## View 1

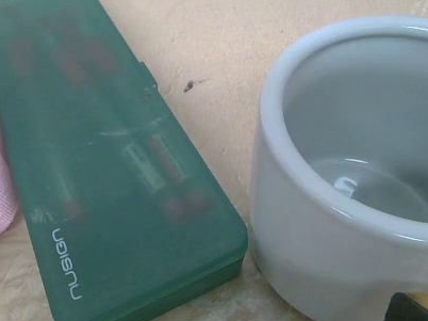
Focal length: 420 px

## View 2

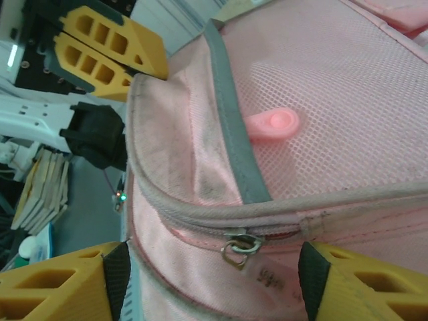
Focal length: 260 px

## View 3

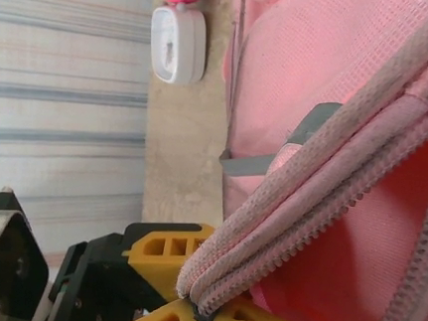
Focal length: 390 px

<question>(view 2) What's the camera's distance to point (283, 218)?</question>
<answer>8.3 centimeters</answer>
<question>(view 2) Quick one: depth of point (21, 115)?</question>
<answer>38.0 centimeters</answer>
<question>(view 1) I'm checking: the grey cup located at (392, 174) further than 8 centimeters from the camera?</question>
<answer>yes</answer>
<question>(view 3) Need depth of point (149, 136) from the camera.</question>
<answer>67.1 centimeters</answer>
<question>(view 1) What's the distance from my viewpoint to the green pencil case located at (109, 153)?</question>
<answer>15.0 centimeters</answer>
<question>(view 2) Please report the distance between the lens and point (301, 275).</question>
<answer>9.4 centimeters</answer>
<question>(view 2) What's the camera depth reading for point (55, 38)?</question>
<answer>15.1 centimeters</answer>
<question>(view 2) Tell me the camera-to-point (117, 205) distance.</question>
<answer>48.4 centimeters</answer>
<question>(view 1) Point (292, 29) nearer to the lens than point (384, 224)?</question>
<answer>no</answer>
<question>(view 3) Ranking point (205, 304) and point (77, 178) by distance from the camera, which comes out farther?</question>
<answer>point (77, 178)</answer>
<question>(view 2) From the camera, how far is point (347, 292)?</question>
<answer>6.3 centimeters</answer>
